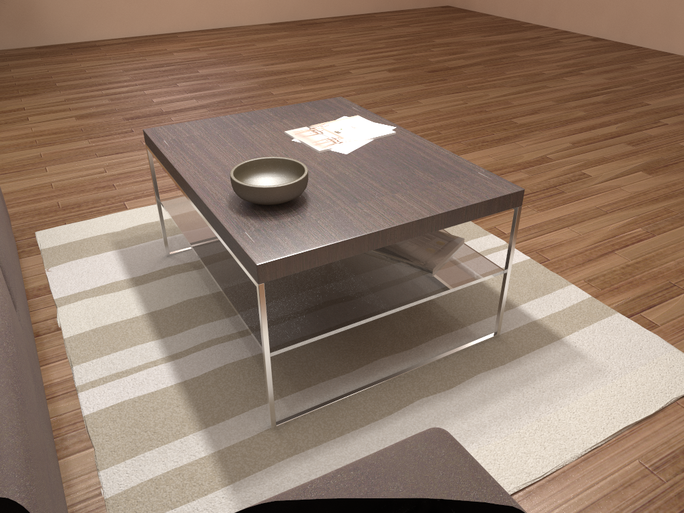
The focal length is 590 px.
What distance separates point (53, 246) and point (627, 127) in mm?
3500

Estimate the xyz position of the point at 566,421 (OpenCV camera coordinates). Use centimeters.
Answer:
(65, 48, 171)

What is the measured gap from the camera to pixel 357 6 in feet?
25.2

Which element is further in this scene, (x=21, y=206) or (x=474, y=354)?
(x=21, y=206)

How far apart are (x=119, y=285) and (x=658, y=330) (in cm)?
200

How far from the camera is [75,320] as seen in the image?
2130 mm

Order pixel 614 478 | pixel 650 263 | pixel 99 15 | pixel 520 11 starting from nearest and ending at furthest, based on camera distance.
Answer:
pixel 614 478 → pixel 650 263 → pixel 99 15 → pixel 520 11

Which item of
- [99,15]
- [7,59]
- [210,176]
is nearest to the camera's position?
[210,176]

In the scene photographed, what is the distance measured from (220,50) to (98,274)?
4.13 m

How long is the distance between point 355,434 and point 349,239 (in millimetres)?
571

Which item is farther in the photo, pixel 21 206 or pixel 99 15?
pixel 99 15

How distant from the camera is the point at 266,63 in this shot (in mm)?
5440

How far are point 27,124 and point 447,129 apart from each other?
2.82 m

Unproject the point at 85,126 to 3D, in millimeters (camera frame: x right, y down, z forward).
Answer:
(-1709, -867, 3951)

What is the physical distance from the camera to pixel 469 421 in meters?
1.71

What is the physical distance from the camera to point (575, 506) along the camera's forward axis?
4.85ft

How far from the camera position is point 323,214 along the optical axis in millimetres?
1617

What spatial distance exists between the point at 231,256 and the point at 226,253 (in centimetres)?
3

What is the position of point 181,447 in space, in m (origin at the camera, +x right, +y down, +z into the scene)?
(-0.44, 0.53, 1.63)

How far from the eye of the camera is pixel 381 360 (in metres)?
1.93

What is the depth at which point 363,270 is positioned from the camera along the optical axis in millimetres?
1915

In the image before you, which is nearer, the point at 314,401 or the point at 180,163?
the point at 314,401

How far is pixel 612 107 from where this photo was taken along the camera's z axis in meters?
4.29
